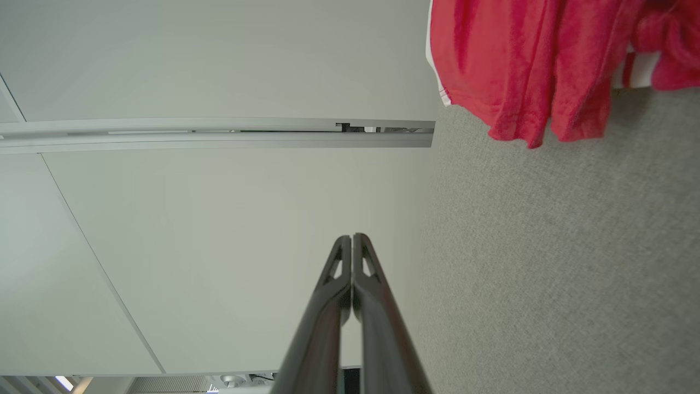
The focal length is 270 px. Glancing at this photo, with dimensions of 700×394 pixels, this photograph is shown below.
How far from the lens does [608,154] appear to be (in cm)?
13.4

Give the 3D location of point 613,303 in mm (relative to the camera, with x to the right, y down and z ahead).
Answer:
(134, 44, 133)

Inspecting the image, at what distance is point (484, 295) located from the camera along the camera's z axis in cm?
26.7

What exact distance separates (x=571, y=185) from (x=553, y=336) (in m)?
0.10

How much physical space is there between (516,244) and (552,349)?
77 millimetres

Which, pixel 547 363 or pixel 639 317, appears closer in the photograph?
pixel 639 317

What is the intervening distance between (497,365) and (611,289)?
0.487 feet

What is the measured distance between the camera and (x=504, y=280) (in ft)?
0.76

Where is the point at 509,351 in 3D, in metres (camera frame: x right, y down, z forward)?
(0.134, 0.113, 0.226)

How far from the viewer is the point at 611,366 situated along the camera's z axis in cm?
13.3

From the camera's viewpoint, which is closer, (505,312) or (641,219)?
(641,219)

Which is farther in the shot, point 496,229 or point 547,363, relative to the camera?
point 496,229

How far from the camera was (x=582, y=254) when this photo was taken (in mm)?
152

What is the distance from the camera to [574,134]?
0.12 m

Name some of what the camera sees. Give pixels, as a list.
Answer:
- cloth [524,60]

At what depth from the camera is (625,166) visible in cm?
12.5

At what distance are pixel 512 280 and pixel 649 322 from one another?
0.345 feet

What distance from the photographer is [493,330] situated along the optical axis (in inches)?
9.86
